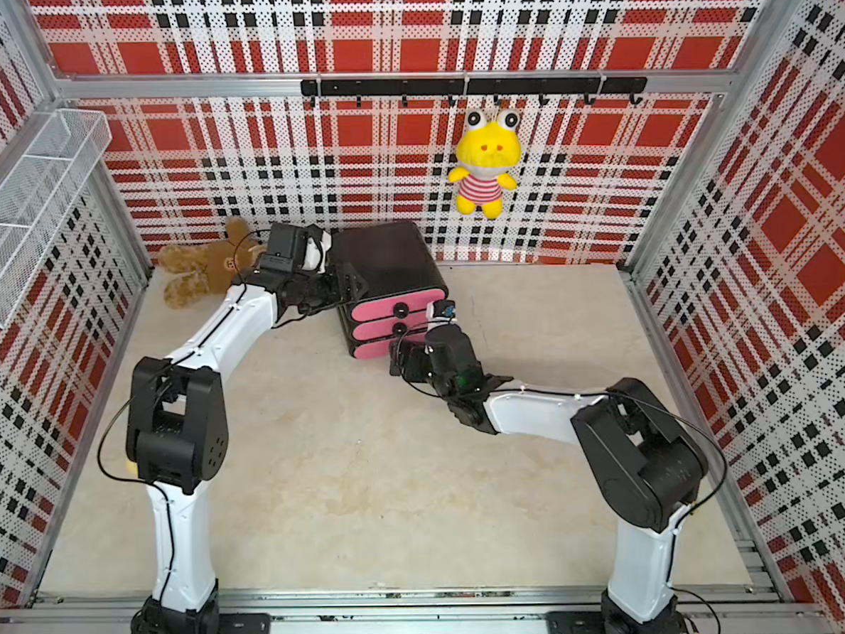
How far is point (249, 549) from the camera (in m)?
0.84
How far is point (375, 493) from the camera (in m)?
0.90
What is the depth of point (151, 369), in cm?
55.0
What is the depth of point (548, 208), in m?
1.18
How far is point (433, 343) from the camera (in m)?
0.77
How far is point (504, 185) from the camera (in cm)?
100.7
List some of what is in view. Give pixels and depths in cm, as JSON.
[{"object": "yellow frog plush toy", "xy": [487, 147], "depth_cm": 93.7}, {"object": "brown teddy bear", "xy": [197, 271], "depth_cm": 114.8}, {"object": "white wire mesh basket", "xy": [27, 205], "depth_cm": 80.3}]
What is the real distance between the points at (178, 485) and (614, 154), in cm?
100.1
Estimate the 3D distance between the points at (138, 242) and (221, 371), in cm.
78.8
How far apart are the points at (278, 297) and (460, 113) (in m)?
0.55
